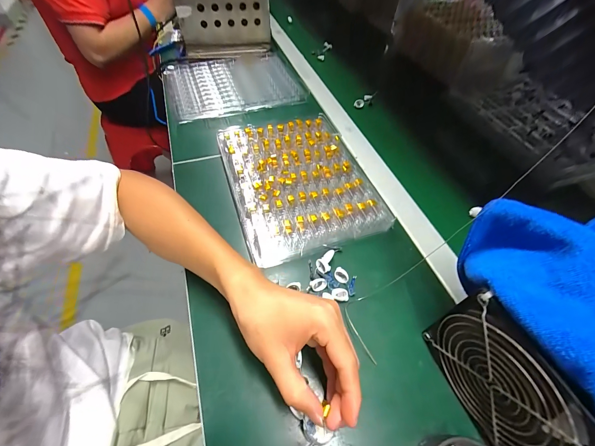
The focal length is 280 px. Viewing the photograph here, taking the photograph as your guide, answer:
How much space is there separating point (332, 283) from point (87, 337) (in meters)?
0.39

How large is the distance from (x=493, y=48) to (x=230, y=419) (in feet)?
2.54

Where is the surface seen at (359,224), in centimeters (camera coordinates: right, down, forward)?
(8.3, 0.2, 37.2)

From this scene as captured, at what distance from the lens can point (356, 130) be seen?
1.764ft

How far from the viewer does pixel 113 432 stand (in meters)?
0.34

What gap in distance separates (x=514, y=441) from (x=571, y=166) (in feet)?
1.43

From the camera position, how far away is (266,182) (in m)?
0.40

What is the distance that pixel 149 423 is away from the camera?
15.12 inches

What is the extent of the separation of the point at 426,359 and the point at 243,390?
0.620 feet

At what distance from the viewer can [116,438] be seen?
0.35 metres

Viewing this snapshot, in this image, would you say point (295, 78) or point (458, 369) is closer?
point (458, 369)

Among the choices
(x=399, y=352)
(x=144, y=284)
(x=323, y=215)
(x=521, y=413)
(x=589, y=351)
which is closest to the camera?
(x=589, y=351)

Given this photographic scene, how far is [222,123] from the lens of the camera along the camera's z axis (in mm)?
533

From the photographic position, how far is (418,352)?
0.29 meters

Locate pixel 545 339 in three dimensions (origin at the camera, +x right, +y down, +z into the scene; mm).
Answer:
(157, 74, 177)

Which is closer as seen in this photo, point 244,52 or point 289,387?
point 289,387

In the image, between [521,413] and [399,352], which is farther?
[399,352]

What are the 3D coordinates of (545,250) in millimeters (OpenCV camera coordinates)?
(184, 20, 207)

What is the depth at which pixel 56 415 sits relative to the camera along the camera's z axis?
0.30 metres

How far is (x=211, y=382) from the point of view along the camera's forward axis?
27.2 cm

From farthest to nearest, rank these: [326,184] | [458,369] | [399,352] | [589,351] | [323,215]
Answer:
[326,184] → [323,215] → [399,352] → [458,369] → [589,351]

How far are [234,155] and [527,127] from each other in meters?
0.52

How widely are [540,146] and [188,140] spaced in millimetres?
641
